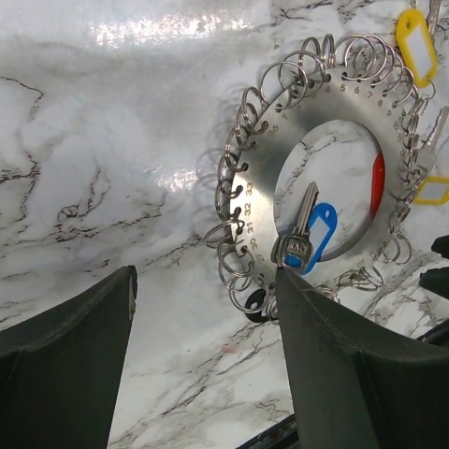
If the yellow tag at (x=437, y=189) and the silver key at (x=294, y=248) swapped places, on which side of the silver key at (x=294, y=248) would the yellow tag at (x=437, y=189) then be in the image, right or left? left
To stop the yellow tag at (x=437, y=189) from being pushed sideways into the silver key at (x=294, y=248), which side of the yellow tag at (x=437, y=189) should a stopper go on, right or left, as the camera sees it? left
